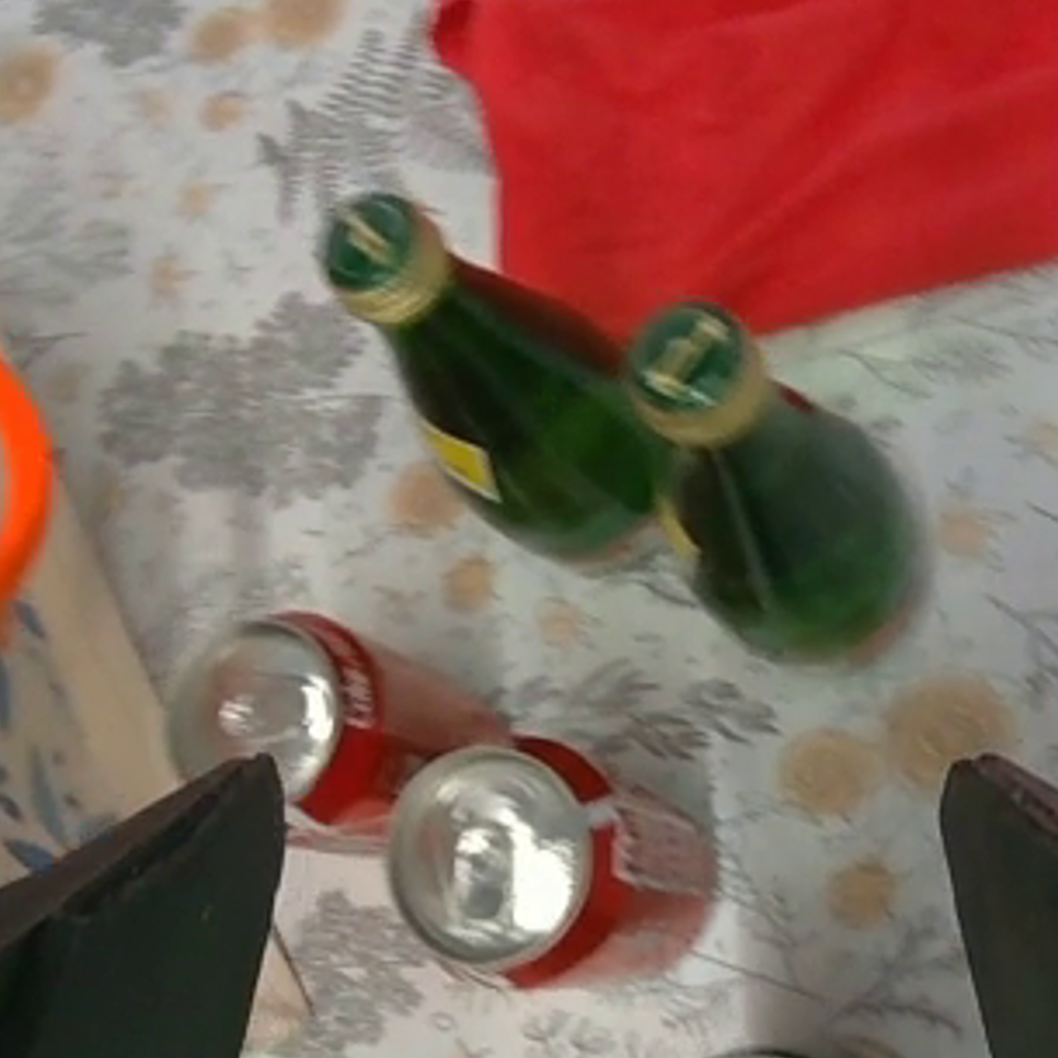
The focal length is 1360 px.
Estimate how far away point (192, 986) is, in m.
0.116
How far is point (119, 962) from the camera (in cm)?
10.0
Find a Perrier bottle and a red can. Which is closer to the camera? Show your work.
Perrier bottle: at (532, 435), depth ≈ 36.7 cm
Red can: at (542, 868), depth ≈ 33.3 cm
Depths: 33.3 < 36.7
Closer to the camera: red can
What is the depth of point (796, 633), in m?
0.374
